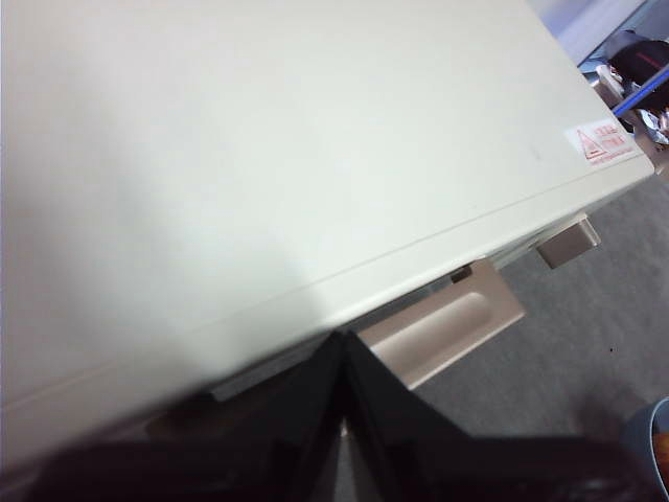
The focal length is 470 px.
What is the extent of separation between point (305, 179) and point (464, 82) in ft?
0.346

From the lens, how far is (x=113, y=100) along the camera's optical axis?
0.446 feet

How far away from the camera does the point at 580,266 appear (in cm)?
54.0

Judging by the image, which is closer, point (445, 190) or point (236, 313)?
point (236, 313)

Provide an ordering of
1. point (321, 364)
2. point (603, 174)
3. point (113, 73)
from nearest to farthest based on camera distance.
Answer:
point (321, 364) < point (113, 73) < point (603, 174)

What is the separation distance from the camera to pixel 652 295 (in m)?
0.575

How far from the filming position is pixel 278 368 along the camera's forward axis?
0.455 ft

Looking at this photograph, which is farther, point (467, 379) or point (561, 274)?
point (561, 274)

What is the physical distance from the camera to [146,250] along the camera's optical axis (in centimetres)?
12.1

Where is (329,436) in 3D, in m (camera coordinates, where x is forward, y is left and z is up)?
(0.100, 0.003, -0.039)

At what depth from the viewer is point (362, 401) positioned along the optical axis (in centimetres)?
9.2

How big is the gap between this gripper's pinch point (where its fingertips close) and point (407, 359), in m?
0.032

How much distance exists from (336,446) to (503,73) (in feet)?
0.642

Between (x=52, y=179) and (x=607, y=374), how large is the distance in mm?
509

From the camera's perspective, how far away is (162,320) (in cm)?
11.5

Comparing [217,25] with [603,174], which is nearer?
[217,25]

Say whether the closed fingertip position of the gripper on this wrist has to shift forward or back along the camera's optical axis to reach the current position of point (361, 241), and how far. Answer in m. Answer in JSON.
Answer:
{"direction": "forward", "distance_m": 0.026}

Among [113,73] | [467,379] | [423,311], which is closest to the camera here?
[113,73]

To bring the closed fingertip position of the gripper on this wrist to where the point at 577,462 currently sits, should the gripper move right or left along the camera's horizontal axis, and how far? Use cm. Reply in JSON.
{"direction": "right", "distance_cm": 2.5}

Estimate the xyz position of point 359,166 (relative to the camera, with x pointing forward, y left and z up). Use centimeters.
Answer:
(16.3, -0.6, 2.9)

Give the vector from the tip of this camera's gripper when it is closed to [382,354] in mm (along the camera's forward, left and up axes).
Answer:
(22, -11, -2)

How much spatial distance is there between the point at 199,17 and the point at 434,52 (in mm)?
104

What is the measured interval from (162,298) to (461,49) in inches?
7.18

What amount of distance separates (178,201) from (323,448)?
3.00 inches

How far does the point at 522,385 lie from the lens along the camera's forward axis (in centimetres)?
42.1

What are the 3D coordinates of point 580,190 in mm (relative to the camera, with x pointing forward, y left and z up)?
(214, -107, 27)

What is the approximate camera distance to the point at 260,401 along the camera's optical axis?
12.9cm
